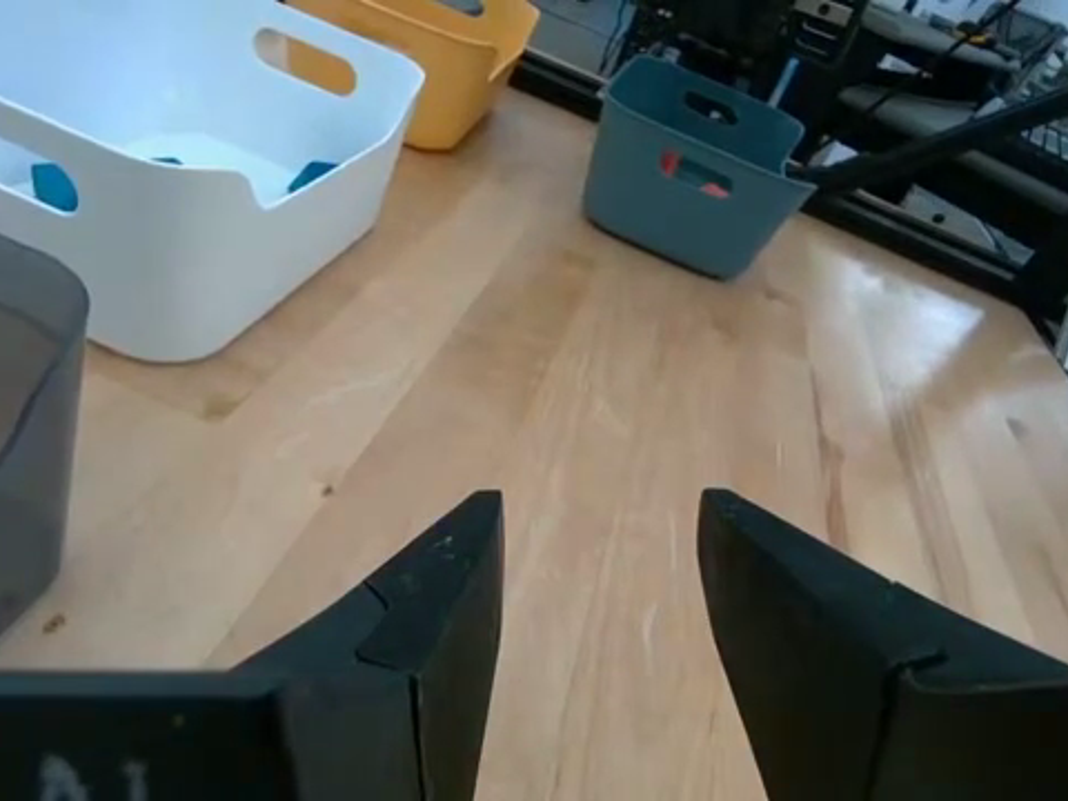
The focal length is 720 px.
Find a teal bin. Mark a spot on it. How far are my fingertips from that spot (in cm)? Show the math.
Where the fingertips would meet: pixel (595, 533), depth ~ 11.0 cm
Teal bin: pixel (693, 192), depth ~ 43.7 cm
Ahead = object depth - fingertip depth = 43.7 - 11.0 = 32.7 cm
Right of the fingertips ~ 9.0 cm
Down from the fingertips ~ -15.0 cm
Total distance = sqrt(ahead**2 + right**2 + down**2) = sqrt(32.7**2 + 9.0**2 + (-15.0)**2) = 37.1 cm
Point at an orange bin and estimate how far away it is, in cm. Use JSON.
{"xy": [466, 47], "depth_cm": 43.1}
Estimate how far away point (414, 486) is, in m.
0.25
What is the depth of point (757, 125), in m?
0.58
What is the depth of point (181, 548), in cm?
20.4
